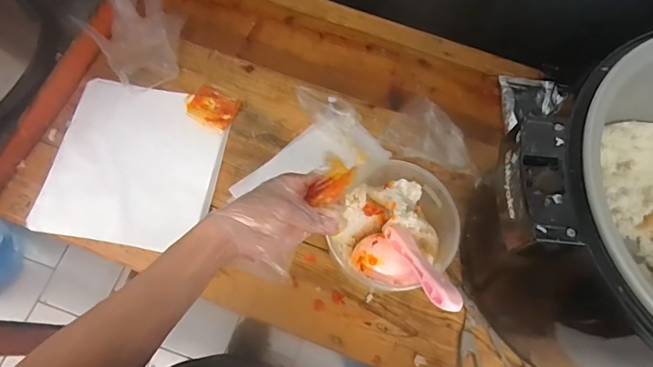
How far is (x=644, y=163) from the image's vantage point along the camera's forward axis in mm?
576

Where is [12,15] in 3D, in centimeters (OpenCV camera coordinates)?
(-56.4, -30.2, 76.3)

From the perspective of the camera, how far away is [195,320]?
48.14 inches

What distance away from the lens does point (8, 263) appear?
4.314ft

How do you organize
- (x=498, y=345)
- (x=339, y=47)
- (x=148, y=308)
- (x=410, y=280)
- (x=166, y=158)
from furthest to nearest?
(x=339, y=47) → (x=166, y=158) → (x=498, y=345) → (x=410, y=280) → (x=148, y=308)

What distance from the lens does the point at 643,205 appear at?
552 mm

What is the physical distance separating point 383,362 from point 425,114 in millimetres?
405

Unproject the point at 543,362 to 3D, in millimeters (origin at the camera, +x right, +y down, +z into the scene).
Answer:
(313, 258, 613)

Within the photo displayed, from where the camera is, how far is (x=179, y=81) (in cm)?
76.6

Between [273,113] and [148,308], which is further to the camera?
[273,113]

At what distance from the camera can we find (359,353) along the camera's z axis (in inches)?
24.02

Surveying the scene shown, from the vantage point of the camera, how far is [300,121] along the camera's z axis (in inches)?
29.33

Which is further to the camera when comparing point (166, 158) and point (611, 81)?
point (166, 158)

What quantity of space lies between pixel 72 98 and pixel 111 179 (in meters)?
0.18

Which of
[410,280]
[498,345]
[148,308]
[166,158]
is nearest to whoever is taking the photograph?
[148,308]

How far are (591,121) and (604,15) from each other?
1.447ft

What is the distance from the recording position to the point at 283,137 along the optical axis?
0.73 metres

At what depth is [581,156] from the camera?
1.244 ft

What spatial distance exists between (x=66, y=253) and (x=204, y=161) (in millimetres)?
978

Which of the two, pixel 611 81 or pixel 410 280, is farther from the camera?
pixel 410 280

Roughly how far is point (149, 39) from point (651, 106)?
2.825 ft

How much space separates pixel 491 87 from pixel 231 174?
49.1 centimetres

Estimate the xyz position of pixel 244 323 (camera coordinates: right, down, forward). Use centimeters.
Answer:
(-25.0, 42.7, 129.9)
